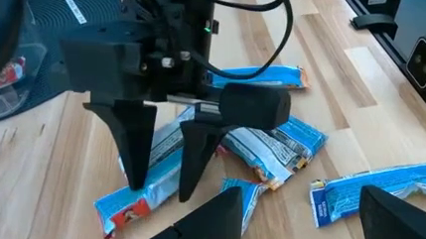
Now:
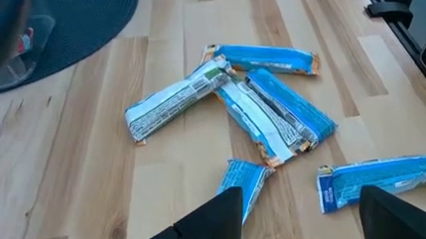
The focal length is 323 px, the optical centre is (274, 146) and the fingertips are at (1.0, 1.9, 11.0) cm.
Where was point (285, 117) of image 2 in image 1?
[276, 136]
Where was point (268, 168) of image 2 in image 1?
[261, 185]
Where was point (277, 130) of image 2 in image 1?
[271, 151]
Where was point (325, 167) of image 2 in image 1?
[317, 181]
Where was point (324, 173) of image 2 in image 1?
[317, 187]
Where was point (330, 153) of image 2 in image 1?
[322, 166]
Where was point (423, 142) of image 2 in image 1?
[413, 151]
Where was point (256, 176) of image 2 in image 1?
[250, 193]
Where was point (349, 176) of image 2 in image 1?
[341, 189]
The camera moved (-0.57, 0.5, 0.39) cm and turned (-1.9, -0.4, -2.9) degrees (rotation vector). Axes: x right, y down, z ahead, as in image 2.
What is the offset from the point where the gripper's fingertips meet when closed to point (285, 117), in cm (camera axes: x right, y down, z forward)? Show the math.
Match in image 1: (276, 136)
Lens distortion: small
Corrected for the turn = (276, 136) rotated by (1.9, 0.4, 2.9) degrees = (279, 125)
Shift in y = 125 - 117 = 8 px, too small to triangulate
Depth ≈ 30.6 cm
Right of the camera = (x - centre x) · depth / focal length = (285 - 274) · 30.6 / 323 = 1.0 cm
Down from the camera = (y - centre y) · depth / focal length = (117 - 146) · 30.6 / 323 = -2.7 cm
Offset = (right, down, depth) - fingertips = (1.0, -2.7, 30.6) - (1.0, 1.9, 11.0) = (0.0, -4.6, 19.6) cm
Between the fingers? no
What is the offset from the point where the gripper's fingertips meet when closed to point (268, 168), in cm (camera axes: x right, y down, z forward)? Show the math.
Match in image 1: (261, 185)
Lens distortion: small
Corrected for the turn = (261, 185) rotated by (1.9, 0.4, 2.9) degrees = (262, 174)
Shift in x = 262 - 268 = -6 px, too small to triangulate
Depth ≈ 27.3 cm
Right of the camera = (x - centre x) · depth / focal length = (268 - 274) · 27.3 / 323 = -0.5 cm
Down from the camera = (y - centre y) · depth / focal length = (168 - 146) · 27.3 / 323 = 1.9 cm
Offset = (right, down, depth) - fingertips = (-0.5, 1.9, 27.3) - (1.0, 1.9, 11.0) = (-1.5, 0.0, 16.3) cm
Between the fingers? no
